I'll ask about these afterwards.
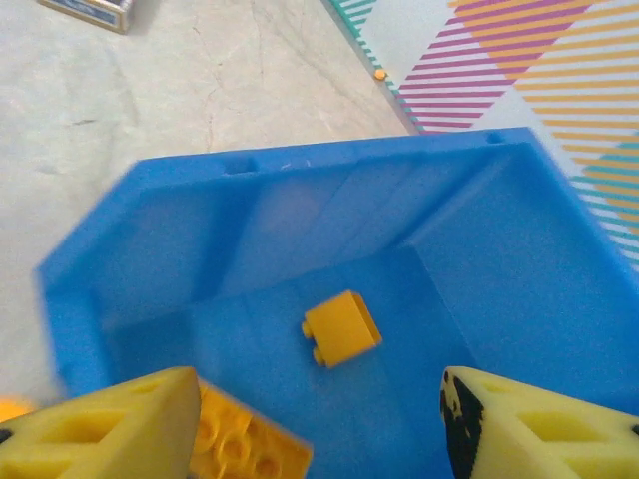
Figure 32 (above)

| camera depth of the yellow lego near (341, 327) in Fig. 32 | 21.1 cm |
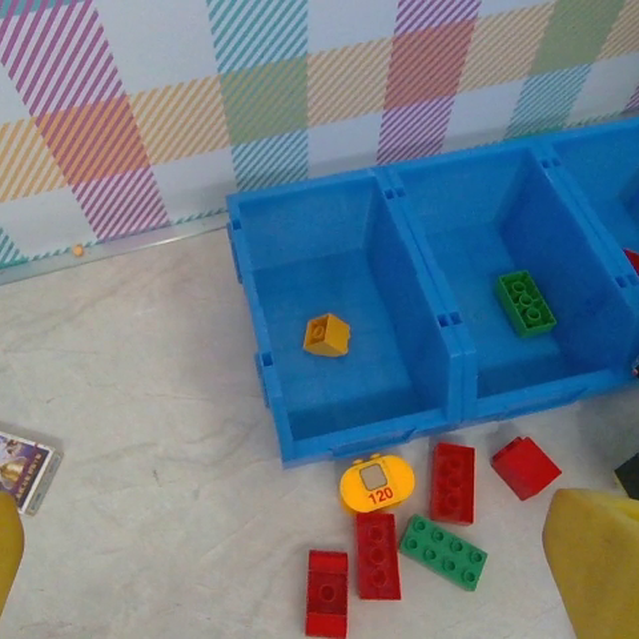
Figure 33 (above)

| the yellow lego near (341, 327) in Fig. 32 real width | 3.3 cm |
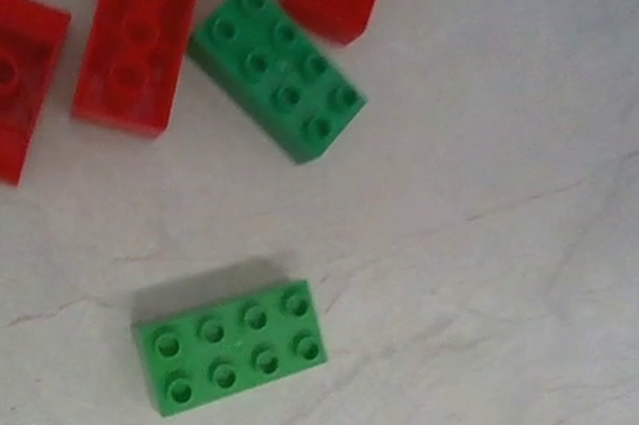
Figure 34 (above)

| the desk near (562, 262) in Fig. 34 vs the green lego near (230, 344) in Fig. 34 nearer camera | the green lego |
